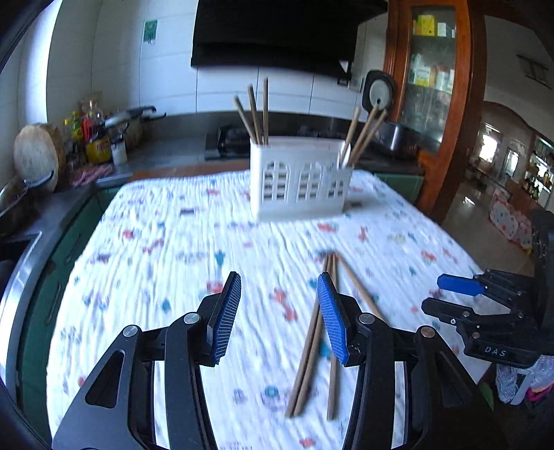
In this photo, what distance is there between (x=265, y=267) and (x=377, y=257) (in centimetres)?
18.9

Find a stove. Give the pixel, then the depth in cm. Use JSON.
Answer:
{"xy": [228, 138], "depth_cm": 84.8}

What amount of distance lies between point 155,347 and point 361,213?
0.46 meters

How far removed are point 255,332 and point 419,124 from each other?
4.643ft

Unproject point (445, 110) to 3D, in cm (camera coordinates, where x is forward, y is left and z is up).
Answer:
(79.6, -93.2, 63.6)

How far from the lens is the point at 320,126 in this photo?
1.20 meters

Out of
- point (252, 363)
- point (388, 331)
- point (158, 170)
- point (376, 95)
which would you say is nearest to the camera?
point (388, 331)

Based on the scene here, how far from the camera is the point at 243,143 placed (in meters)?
0.85

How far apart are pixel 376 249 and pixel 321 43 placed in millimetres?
1129

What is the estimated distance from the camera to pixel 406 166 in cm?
94.6

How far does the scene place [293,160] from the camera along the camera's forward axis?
0.33 meters

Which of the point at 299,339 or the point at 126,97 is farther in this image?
the point at 126,97

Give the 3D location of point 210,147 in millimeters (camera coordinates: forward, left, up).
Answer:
(807, 284, 315)

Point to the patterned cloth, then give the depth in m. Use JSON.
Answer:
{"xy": [166, 249], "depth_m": 0.309}

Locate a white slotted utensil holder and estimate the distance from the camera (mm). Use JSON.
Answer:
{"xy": [297, 180], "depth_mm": 358}

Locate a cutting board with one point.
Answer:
(37, 155)

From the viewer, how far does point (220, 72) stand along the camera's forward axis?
884 mm

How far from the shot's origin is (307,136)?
101.3 centimetres

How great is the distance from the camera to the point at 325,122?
3.933ft

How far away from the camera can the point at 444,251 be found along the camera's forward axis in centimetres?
35.9
